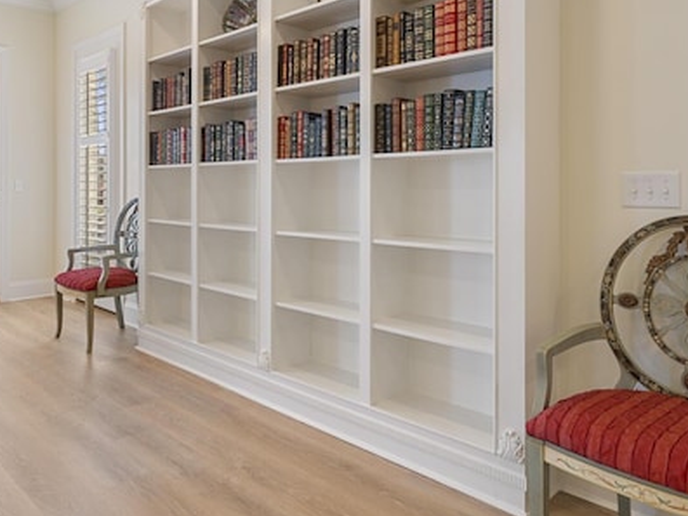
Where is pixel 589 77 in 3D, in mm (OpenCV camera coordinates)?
(860, -643, 2125)

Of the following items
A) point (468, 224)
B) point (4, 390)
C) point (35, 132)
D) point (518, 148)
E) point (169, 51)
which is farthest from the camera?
point (35, 132)

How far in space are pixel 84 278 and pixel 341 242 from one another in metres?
1.88

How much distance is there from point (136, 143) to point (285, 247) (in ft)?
6.85

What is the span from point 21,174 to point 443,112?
4456 millimetres

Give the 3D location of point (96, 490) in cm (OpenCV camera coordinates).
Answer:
(-90, 84, 205)

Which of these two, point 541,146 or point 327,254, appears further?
point 327,254

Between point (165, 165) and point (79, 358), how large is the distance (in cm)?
135

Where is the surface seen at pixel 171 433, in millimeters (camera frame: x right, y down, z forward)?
(-777, 782, 2563)

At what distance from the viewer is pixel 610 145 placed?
210 centimetres

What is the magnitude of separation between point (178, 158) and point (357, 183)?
124 cm

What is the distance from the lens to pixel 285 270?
116 inches

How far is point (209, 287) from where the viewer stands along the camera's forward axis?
3.27 metres

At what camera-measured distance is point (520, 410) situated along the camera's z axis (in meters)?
2.06

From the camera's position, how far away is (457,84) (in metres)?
2.45

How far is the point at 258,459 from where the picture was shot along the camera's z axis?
2.36m

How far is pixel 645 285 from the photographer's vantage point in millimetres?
1977

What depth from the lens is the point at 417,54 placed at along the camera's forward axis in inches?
90.4

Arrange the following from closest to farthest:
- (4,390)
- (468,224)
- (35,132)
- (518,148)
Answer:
(518,148) < (468,224) < (4,390) < (35,132)

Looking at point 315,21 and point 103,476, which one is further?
point 315,21

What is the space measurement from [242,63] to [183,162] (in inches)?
29.7

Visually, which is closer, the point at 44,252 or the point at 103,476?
the point at 103,476

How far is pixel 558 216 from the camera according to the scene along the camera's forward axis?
221 centimetres
